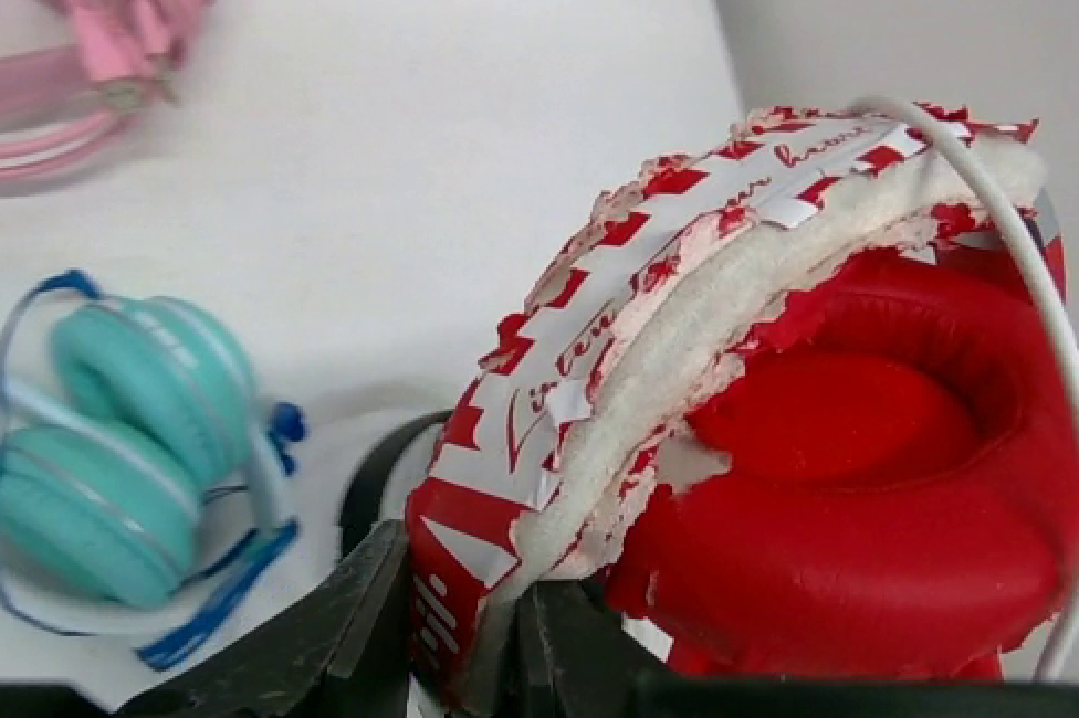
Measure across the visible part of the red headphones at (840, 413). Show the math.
Actual span: about 9.7 cm
Edges: (413, 536), (1074, 346)
Apparent span = sqrt((1074 - 413)^2 + (536 - 346)^2) = 688 px
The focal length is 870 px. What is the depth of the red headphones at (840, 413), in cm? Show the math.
Distance from the camera = focal length * actual span / apparent span = 870 * 9.7 / 688 = 12.3 cm
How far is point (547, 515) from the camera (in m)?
0.109
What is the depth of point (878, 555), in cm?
11.7
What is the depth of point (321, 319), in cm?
46.6
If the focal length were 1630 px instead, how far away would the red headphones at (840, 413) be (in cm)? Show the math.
Distance from the camera = focal length * actual span / apparent span = 1630 * 9.7 / 688 = 23.0 cm
